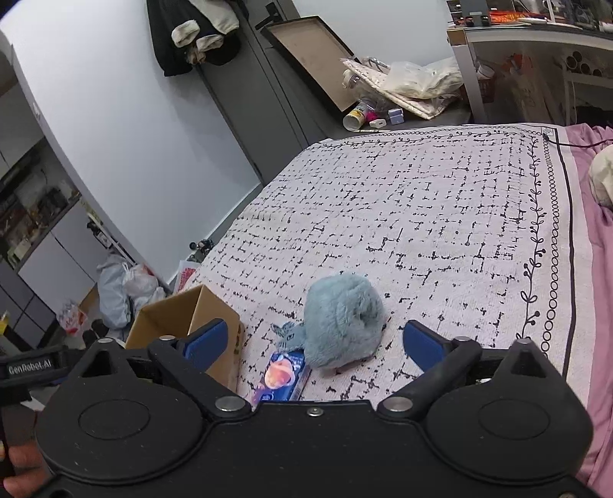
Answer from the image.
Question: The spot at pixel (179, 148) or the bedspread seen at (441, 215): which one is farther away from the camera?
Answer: the spot at pixel (179, 148)

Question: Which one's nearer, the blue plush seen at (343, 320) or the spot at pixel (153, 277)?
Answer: the blue plush seen at (343, 320)

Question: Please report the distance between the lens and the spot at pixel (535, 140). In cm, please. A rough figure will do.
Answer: around 40 centimetres

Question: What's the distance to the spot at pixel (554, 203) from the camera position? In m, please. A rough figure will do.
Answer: around 0.29 metres

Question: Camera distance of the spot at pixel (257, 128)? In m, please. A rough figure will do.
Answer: around 1.54 metres

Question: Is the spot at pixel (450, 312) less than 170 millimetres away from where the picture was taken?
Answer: no

